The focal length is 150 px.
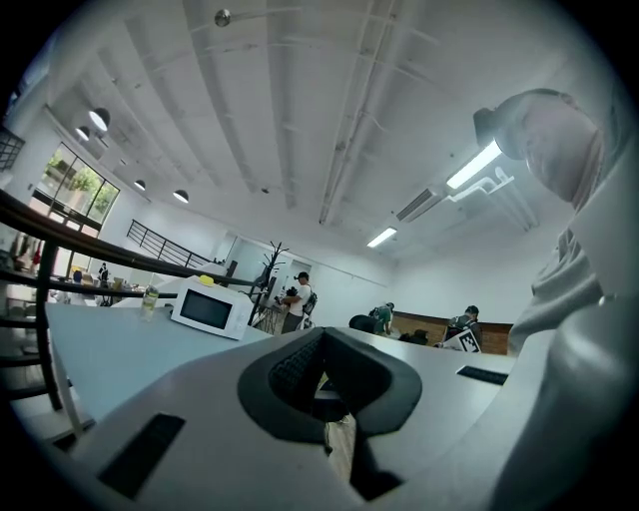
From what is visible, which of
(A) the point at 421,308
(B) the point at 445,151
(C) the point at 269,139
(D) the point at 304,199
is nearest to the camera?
(B) the point at 445,151

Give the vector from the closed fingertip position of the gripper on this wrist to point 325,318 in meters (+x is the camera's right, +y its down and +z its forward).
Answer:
(0.144, 1.903, 4.268)

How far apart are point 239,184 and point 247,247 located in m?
2.551

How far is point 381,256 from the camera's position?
4848 millimetres

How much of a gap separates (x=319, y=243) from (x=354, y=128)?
11.268 ft

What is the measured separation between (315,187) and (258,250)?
3697mm

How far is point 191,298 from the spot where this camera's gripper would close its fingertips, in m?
0.932

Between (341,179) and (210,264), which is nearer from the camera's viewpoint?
(341,179)

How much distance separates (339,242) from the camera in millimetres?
4833

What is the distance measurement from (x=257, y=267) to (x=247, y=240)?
1255mm

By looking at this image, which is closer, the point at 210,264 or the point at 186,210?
the point at 210,264

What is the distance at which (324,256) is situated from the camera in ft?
15.460

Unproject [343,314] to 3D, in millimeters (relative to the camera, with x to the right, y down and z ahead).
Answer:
(707, 1857, 4433)

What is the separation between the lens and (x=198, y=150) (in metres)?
2.951

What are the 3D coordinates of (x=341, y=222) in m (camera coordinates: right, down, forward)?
(0.644, -1.006, 4.542)

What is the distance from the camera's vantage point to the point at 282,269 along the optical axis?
5.423 meters

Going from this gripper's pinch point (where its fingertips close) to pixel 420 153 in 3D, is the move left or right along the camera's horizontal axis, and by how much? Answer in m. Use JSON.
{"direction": "right", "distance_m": 1.436}

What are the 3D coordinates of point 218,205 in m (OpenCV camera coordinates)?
(-3.644, -1.765, 4.611)

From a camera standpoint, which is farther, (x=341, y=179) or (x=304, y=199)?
(x=304, y=199)

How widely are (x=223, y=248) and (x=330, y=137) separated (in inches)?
224.54

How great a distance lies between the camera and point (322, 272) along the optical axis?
4.680m

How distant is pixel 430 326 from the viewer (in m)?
2.634

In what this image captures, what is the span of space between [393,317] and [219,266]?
5.106 m

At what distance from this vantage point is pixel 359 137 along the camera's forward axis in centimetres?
177.5

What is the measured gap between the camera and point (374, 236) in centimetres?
440.2

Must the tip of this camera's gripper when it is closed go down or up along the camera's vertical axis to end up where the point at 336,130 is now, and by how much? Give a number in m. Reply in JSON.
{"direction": "up", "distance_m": 1.829}

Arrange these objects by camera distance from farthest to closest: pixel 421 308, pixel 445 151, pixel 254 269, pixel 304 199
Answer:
pixel 254 269 → pixel 304 199 → pixel 421 308 → pixel 445 151
